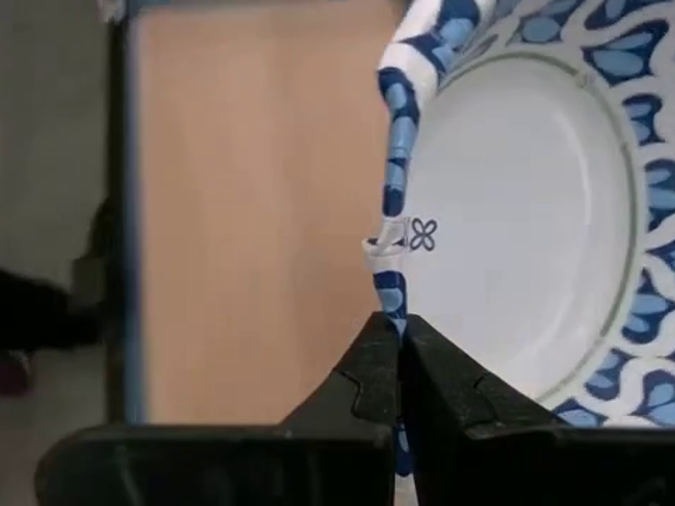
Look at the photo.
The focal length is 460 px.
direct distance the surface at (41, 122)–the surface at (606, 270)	163.0 cm.
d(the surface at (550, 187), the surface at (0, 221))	154.2 cm.
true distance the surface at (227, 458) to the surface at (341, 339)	23.7 cm.
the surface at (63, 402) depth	121.1 cm.
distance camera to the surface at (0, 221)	131.3 cm.
